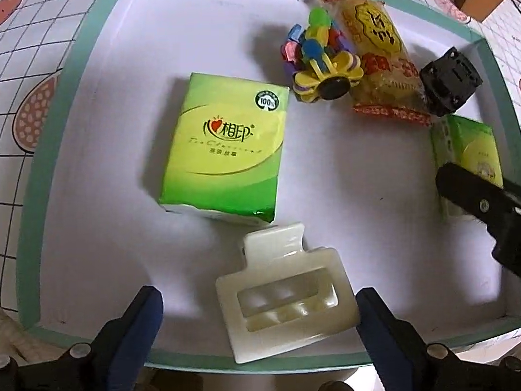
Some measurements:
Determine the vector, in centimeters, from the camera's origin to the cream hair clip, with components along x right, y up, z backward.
(1.2, -3.3, -11.2)
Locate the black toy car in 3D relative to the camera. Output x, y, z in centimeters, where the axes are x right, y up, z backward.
(12.5, 8.4, -14.7)
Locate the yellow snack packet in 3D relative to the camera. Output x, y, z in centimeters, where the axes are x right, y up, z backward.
(7.1, 9.7, -14.1)
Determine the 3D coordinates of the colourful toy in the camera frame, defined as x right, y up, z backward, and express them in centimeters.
(3.0, 7.1, -12.3)
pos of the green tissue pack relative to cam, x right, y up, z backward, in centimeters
(-1.2, 2.7, -12.0)
